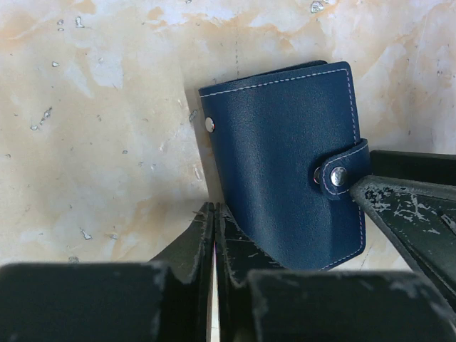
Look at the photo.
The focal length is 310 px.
Measured against the claw, the wallet lies right.
Along the gripper's pointing direction, the wallet lies ahead of the fingertips by 0.019 meters.
